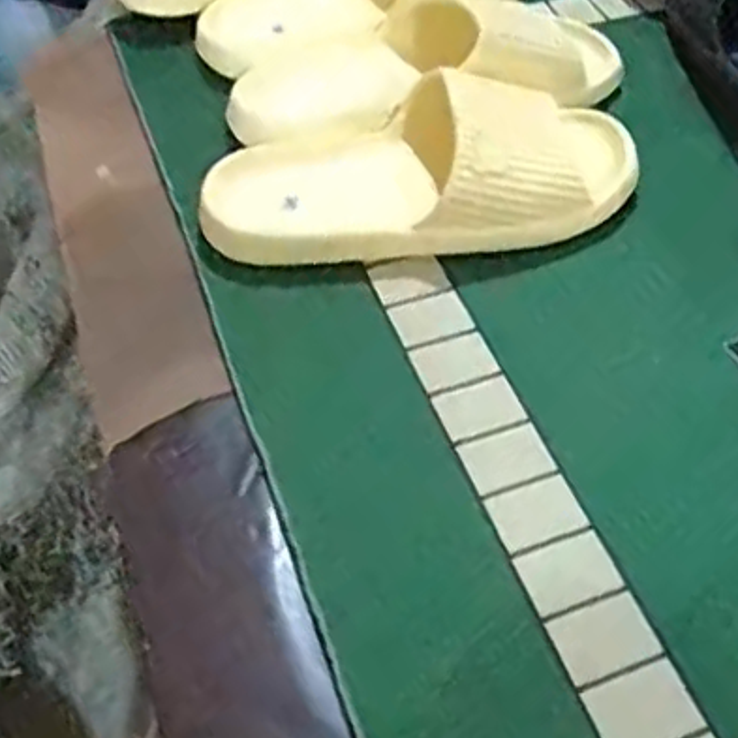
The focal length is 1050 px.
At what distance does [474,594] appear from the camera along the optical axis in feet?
1.444

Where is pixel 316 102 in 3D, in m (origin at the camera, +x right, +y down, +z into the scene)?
(-0.033, -0.168, 0.654)

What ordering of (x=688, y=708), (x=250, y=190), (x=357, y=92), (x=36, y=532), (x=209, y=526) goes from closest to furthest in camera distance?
(x=688, y=708) < (x=209, y=526) < (x=250, y=190) < (x=357, y=92) < (x=36, y=532)

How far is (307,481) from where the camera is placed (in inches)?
18.92

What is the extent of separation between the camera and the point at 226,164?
1.920ft

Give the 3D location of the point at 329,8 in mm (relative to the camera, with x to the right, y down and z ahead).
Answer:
(-27, -241, 691)

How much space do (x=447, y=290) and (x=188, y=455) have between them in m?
0.158

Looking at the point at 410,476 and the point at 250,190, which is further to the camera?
the point at 250,190

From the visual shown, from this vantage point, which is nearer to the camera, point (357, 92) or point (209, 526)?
point (209, 526)

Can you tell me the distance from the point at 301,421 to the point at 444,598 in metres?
0.109

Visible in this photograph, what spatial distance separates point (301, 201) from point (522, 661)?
28.4 centimetres

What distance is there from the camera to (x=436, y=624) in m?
0.435

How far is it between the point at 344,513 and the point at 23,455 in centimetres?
35.7

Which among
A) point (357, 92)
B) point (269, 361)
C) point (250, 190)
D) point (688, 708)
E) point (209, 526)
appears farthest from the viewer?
point (357, 92)

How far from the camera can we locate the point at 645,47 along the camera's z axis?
0.712m

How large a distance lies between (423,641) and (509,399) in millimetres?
128

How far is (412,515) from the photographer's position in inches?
18.28

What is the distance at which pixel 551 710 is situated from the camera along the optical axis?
40.5 centimetres

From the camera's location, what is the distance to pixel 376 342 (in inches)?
20.56

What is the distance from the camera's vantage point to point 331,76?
671 millimetres

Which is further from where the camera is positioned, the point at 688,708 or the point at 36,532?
the point at 36,532

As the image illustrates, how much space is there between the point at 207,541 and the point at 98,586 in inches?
14.97

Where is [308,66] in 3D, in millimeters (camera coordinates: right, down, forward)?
(-39, -197, 678)
